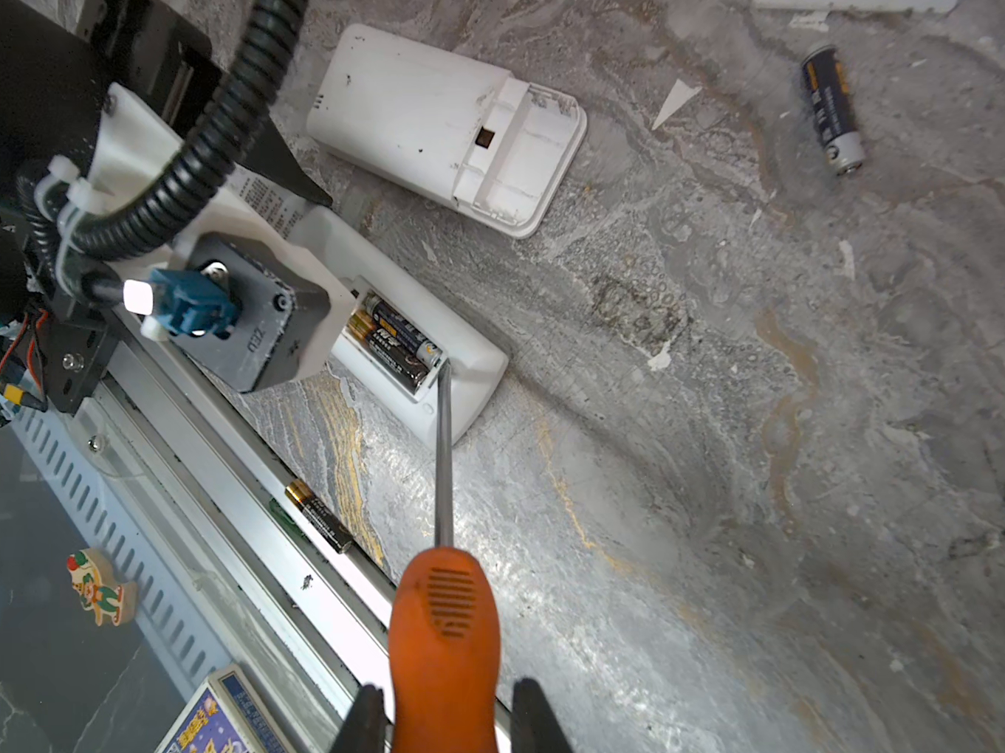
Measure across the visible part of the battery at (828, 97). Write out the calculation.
True size ~ 4.1 cm
Opposite edges: (816, 50), (848, 172)
Size in pixels = sqrt((848 - 816)**2 + (172 - 50)**2) = 126 px
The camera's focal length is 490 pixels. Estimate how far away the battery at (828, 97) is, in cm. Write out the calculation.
Depth = focal length * true size / size in pixels = 490 * 4.1 / 126 = 15.9 cm
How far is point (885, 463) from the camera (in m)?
0.162
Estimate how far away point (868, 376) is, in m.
0.165
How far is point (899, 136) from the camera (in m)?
0.164
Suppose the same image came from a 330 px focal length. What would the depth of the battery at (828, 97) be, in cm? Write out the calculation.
Depth = focal length * true size / size in pixels = 330 * 4.1 / 126 = 10.7 cm
